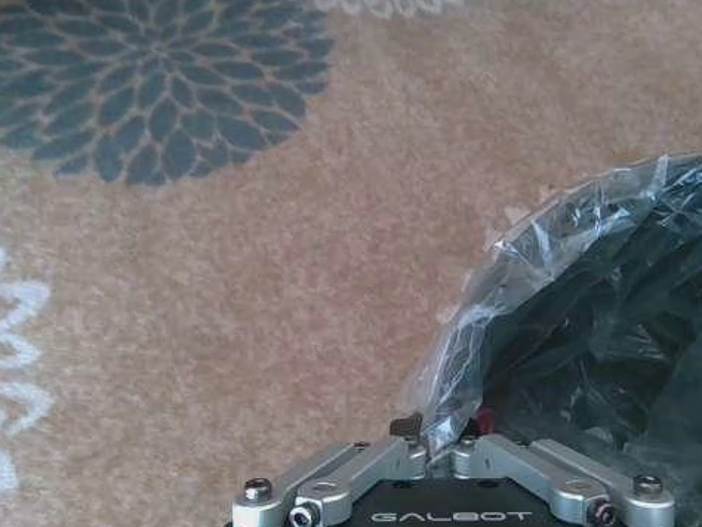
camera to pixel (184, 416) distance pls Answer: Maybe 45.6 centimeters.
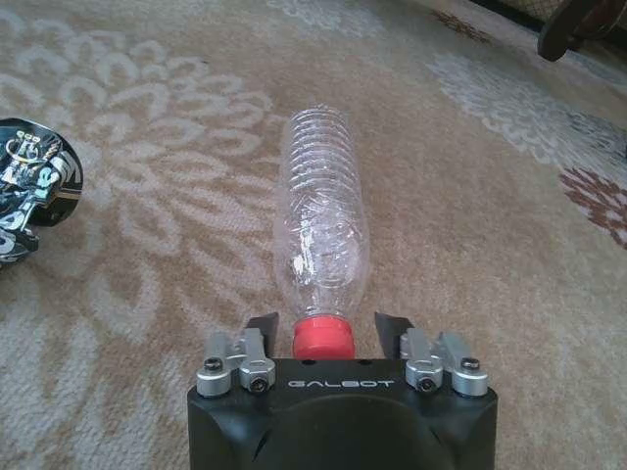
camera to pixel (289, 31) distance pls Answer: Maybe 59.1 centimeters.
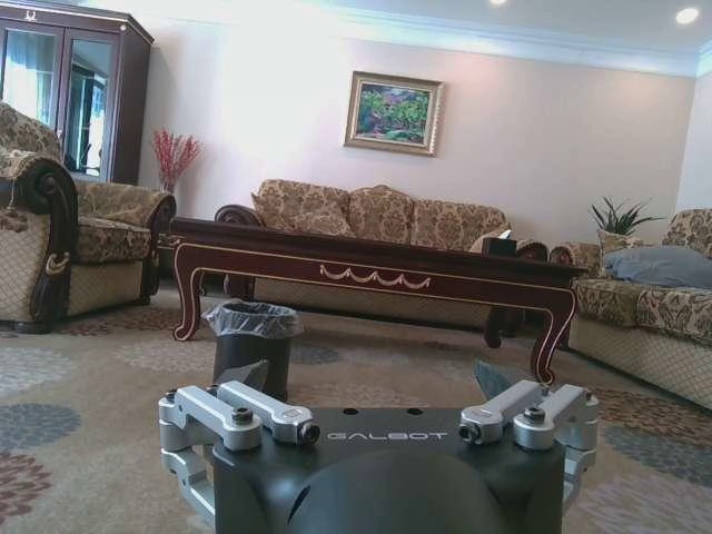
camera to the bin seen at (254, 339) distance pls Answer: Maybe 116.8 centimeters.
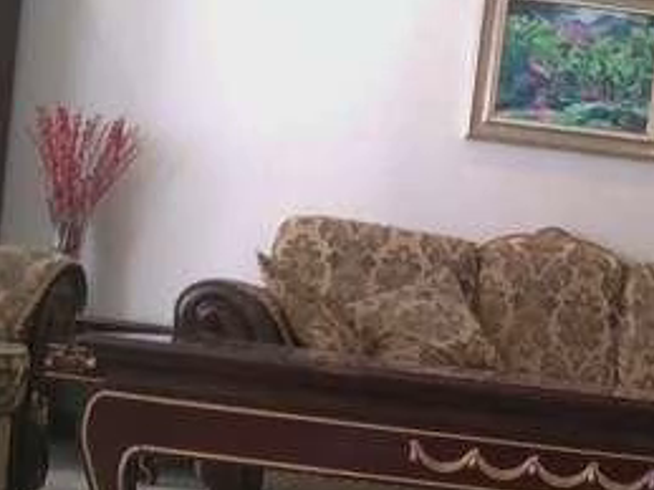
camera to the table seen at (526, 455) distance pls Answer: Maybe 173.0 centimeters.
